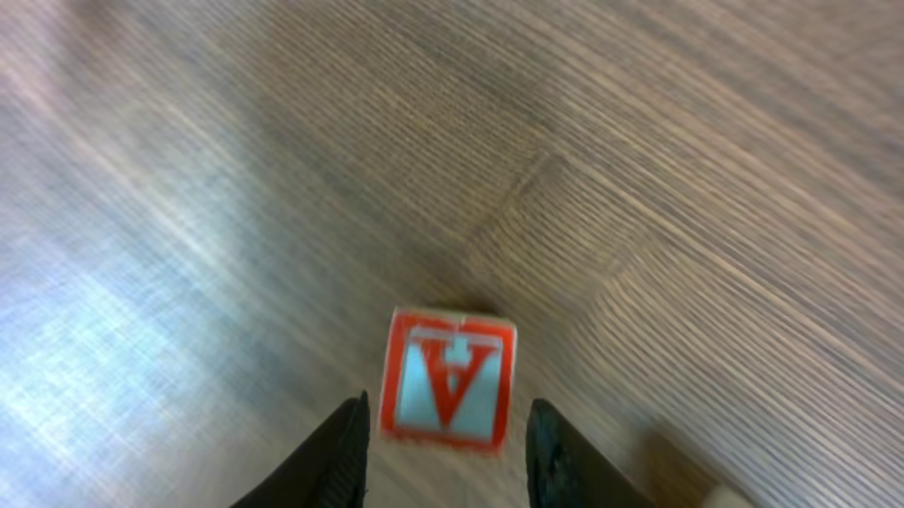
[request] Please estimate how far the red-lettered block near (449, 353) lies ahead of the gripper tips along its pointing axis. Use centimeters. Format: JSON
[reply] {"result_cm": 1.5}
